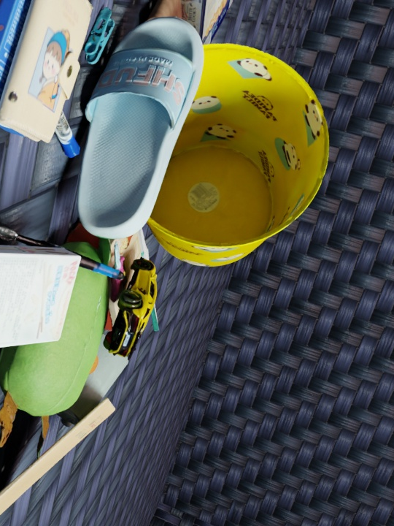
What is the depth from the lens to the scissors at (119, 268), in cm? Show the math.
Opposite edges: (120, 240), (115, 302)
Actual size parallel to the image plane ≈ 6.7 cm
Apparent size = sqrt((120 - 115)^2 + (302 - 240)^2) = 62 px
Focal length ≈ 670 px
Distance from the camera = focal length * actual size / apparent size = 670 * 6.7 / 62 = 72.4 cm
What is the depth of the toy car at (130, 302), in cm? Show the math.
Opposite edges: (153, 262), (120, 356)
Actual size parallel to the image plane ≈ 11.4 cm
Apparent size = sqrt((153 - 120)^2 + (356 - 262)^2) = 100 px
Distance from the camera = focal length * actual size / apparent size = 670 * 11.4 / 100 = 76.4 cm
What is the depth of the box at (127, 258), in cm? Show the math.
Opposite edges: (69, 232), (111, 330)
Actual size parallel to the image plane ≈ 13.6 cm
Apparent size = sqrt((111 - 69)^2 + (330 - 232)^2) = 107 px
Distance from the camera = focal length * actual size / apparent size = 670 * 13.6 / 107 = 85.2 cm
